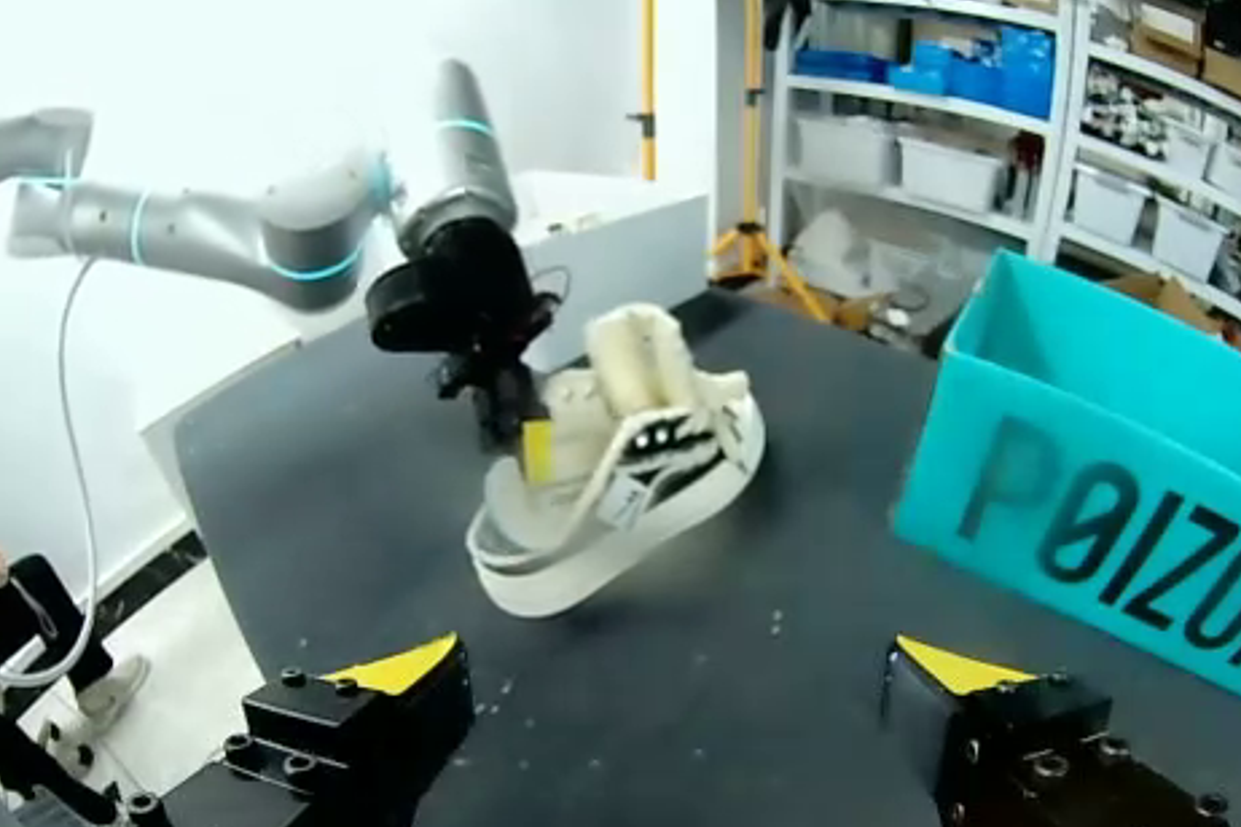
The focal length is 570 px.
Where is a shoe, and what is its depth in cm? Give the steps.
Pixel: (654, 444)
Edges: (503, 606), (696, 371)
Apparent size = √((696 − 503)² + (606 − 371)²) = 304 px
True size ≈ 19.8 cm
Distance from the camera = focal length × true size / apparent size = 570 × 19.8 / 304 = 37.1 cm
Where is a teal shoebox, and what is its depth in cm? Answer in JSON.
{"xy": [1113, 465], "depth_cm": 26.4}
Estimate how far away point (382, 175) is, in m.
0.36
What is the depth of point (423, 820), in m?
0.23
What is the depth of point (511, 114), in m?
1.55
